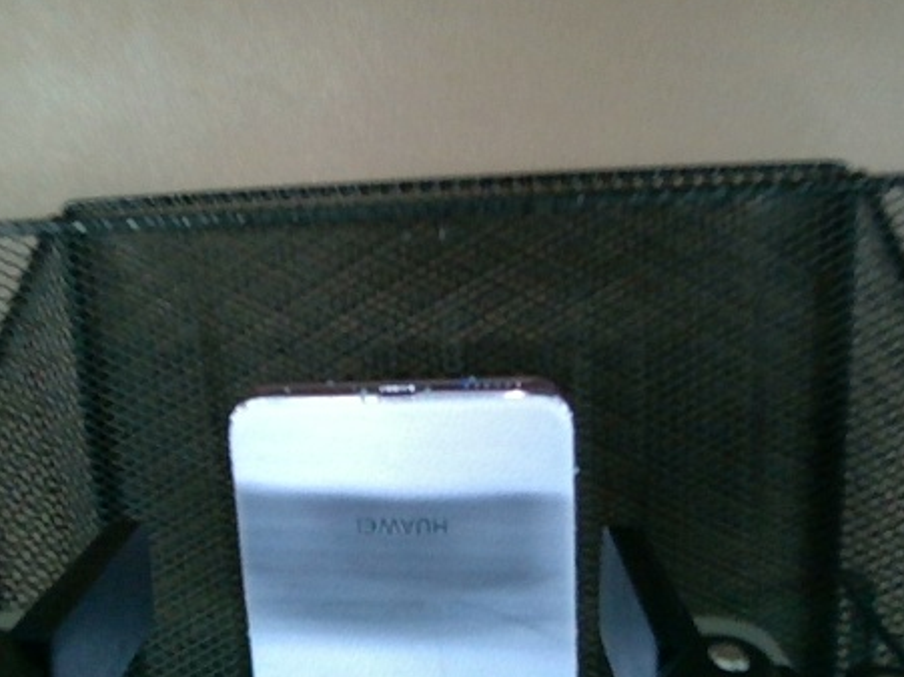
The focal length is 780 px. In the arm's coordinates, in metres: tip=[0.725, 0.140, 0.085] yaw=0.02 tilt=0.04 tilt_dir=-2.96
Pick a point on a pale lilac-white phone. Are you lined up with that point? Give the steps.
Pale lilac-white phone: pixel (399, 581)
Going straight down, the gripper lands at: (384, 540)
Gap right in the picture ≈ 0.003 m
Gap up in the picture ≈ -0.009 m
Picture right, in the arm's axes = (cos(yaw), sin(yaw)) = (cos(0.02), sin(0.02)) = (1.000, 0.020)
Picture up, in the arm's axes = (-sin(yaw), cos(yaw)) = (-0.020, 1.000)
Move = gap right × picture right + gap up × picture up = 0.003 × (1.000, 0.020) + (-0.009) × (-0.020, 1.000) = (0.003, -0.009) m
New position = tip + move = (0.725, 0.140) + (0.003, -0.009) = (0.728, 0.131) m
Length of the move = √(0.003² + (-0.009)²) = 0.009 m
Lined up (within 0.02 m)? 0.009 < 0.02, so yes
